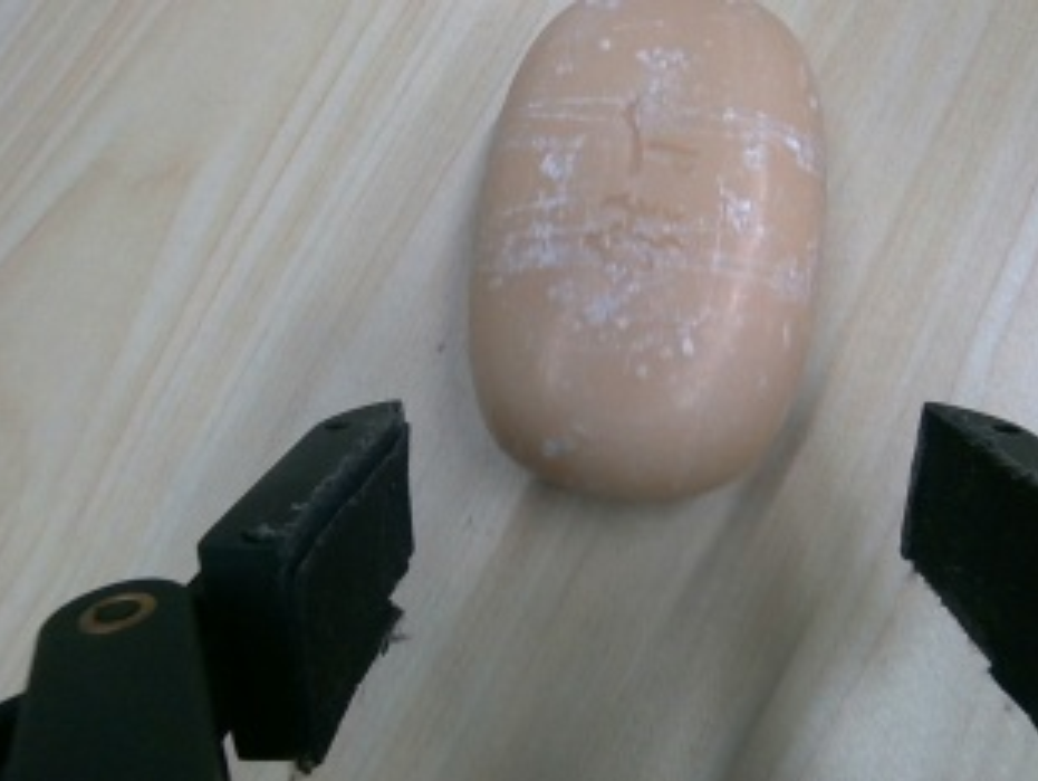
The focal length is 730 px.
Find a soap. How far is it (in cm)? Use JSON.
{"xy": [647, 253], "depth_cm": 11.1}
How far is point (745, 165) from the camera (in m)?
0.11
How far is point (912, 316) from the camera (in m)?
0.13
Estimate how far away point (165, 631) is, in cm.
6.1
